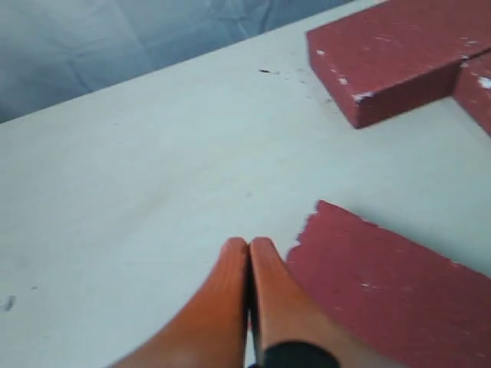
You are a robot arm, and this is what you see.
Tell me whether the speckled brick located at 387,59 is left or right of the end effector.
right
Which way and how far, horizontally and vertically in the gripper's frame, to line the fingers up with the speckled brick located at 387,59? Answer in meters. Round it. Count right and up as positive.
0.15, 0.04
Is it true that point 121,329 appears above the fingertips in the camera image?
no
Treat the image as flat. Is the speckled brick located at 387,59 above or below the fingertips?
above
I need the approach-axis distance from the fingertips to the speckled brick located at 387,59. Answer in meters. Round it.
0.31
